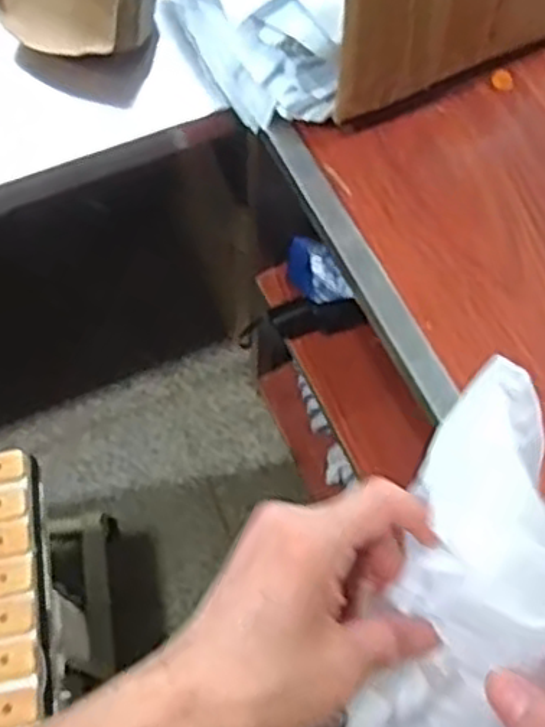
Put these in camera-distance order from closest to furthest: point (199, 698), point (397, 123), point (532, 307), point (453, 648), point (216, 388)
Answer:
point (199, 698), point (453, 648), point (532, 307), point (397, 123), point (216, 388)

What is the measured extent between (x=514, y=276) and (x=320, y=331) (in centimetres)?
33.1

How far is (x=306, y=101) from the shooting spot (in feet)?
2.390

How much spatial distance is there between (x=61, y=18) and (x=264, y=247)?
37.5 centimetres

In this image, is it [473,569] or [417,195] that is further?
[417,195]

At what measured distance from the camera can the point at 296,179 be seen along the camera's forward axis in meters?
0.752

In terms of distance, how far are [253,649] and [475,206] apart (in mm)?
498

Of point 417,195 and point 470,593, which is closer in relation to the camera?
point 470,593

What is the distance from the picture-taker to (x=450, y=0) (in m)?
0.650

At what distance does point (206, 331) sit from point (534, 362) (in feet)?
3.727

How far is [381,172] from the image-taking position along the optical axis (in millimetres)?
748

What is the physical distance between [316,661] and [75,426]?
110.9cm

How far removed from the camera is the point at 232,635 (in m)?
0.347

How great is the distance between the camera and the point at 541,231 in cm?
73.0

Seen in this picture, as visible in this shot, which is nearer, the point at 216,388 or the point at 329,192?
the point at 329,192

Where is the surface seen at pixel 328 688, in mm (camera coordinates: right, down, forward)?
(21, 123, 351)

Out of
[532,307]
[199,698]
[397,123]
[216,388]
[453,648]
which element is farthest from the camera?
[216,388]

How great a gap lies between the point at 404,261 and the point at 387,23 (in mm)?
195

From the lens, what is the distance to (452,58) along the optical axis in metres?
0.717

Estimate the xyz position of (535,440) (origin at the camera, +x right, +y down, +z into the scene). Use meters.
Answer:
(0.115, 0.032, 0.385)

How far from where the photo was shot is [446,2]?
0.650 metres

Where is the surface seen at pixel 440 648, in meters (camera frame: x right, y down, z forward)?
(0.072, 0.121, 0.394)

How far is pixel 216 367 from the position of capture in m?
1.449
